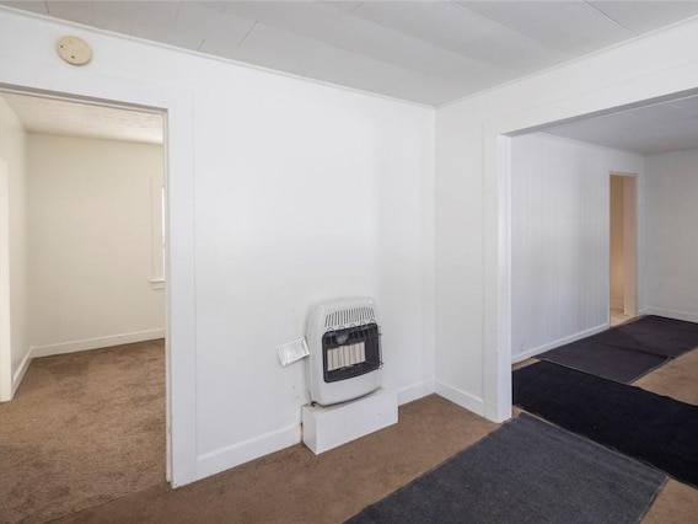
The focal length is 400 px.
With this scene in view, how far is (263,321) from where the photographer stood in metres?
2.42

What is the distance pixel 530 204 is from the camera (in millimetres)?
4019

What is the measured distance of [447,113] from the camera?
301 centimetres

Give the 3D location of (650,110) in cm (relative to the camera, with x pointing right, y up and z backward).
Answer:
(255, 128, -330)

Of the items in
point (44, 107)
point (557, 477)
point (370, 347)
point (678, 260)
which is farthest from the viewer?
point (678, 260)

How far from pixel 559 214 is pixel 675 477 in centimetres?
286

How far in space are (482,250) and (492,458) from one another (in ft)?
4.34

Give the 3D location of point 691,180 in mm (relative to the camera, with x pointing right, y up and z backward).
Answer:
(4611, 1100, -5232)

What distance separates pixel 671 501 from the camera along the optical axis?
1.91 meters

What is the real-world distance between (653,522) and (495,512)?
70 cm

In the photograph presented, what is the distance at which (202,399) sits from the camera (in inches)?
87.9

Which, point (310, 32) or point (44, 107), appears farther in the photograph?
point (44, 107)

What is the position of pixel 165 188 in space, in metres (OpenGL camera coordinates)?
(-0.96, 0.38, -2.13)

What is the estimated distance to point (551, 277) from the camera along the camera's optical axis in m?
4.26

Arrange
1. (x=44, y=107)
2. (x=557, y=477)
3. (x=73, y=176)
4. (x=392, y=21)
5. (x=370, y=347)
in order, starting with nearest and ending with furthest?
(x=392, y=21) → (x=557, y=477) → (x=370, y=347) → (x=44, y=107) → (x=73, y=176)

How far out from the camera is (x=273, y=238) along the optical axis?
7.96ft

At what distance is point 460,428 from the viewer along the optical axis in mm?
2675

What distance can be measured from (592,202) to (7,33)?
5.30 m

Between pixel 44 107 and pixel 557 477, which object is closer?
pixel 557 477

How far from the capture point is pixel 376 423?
105 inches

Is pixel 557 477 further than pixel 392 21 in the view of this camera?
Yes

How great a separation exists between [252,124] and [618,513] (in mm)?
2729

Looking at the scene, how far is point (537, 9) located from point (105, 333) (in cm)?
511
